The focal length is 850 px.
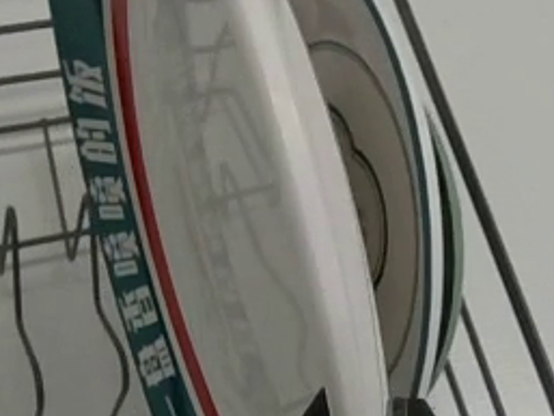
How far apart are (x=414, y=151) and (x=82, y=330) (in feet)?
0.726

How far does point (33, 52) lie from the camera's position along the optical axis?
47.4cm

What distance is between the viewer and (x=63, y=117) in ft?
1.476

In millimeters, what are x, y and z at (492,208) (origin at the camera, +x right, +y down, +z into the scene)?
(115, 0, 443)

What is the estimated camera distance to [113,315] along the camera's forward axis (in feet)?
1.316

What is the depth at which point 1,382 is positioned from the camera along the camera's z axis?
0.386m

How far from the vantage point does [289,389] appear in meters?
0.173

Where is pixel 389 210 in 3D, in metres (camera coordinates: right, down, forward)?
(0.032, 0.001, 0.241)

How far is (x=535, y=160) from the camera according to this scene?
1.509 ft

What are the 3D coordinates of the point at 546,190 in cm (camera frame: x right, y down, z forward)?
(14.6, -1.0, 45.1)

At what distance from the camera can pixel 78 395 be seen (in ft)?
1.261

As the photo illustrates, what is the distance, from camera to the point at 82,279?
16.20 inches

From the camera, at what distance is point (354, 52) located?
0.843 ft

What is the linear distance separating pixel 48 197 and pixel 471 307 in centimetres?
21.4
